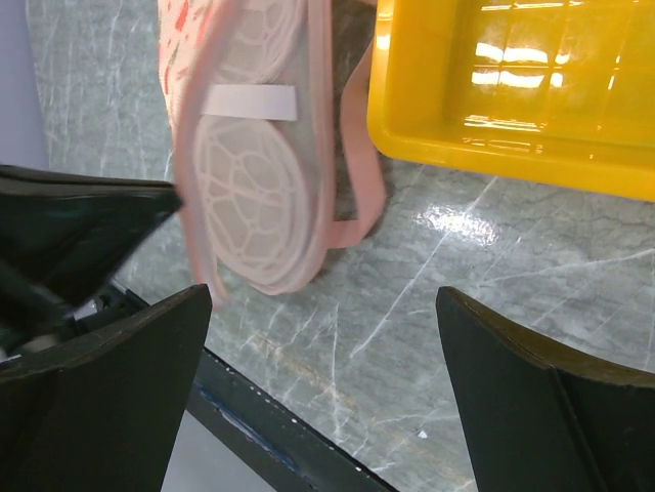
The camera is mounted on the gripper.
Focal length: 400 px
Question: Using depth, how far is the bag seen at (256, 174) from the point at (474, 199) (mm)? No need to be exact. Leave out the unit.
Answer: 161

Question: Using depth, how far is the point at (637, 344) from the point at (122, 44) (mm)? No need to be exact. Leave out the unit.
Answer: 524

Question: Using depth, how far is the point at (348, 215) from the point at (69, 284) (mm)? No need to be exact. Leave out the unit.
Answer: 183

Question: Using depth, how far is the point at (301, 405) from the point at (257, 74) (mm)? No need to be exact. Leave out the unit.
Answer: 303

